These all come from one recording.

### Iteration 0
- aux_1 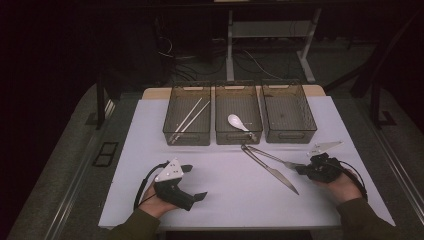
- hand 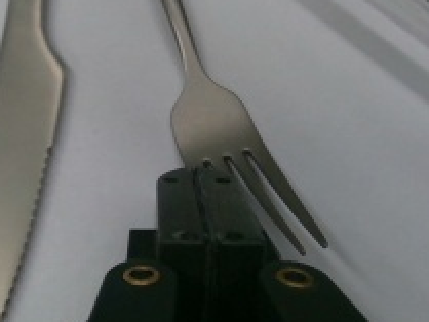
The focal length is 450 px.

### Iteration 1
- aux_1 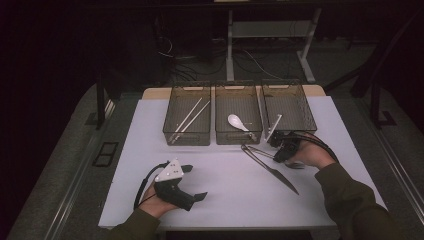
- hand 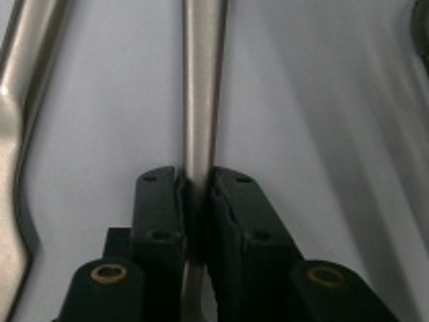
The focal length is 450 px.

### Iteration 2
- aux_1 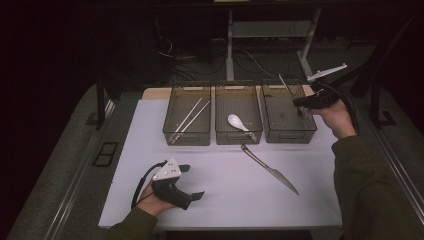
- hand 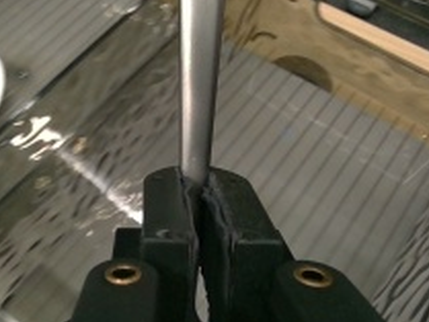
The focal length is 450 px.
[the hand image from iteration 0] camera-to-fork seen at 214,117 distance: 13.2 centimetres
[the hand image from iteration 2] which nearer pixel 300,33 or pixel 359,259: pixel 359,259
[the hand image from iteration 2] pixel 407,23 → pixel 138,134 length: 15.9 centimetres
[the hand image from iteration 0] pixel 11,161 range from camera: 12.0 centimetres
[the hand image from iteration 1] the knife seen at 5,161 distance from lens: 9.8 centimetres
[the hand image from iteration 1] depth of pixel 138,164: 10.5 centimetres
